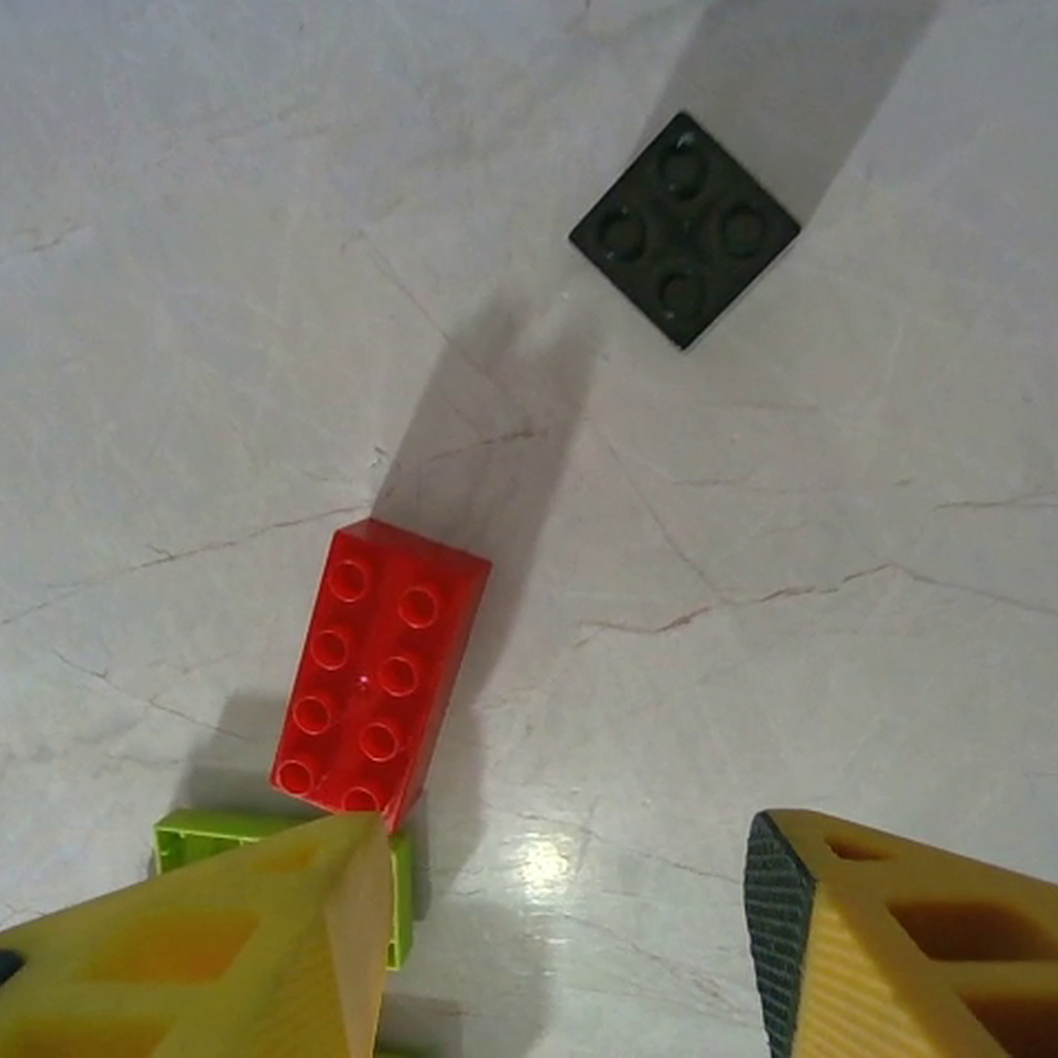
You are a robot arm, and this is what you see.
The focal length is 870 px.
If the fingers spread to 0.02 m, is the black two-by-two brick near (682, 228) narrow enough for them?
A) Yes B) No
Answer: B)
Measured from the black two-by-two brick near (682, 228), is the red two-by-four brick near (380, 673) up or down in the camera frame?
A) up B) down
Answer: B)
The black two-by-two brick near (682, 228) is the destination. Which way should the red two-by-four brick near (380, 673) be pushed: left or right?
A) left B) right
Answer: B)
